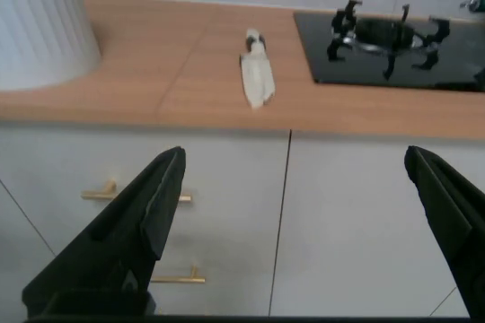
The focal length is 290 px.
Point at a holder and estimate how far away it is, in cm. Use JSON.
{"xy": [39, 40], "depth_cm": 32.6}
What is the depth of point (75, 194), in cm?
40.6
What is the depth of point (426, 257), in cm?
56.0
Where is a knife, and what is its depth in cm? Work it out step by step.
Location: (257, 74)
Opposite edges: (241, 71), (270, 65)
Span in the image = √((270 − 241)² + (71 − 65)²) = 30 px
Real span ≈ 4.2 cm
Depth = focal length × real span / span in the image = 290 × 4.2 / 30 = 40.6 cm
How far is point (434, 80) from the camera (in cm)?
43.1
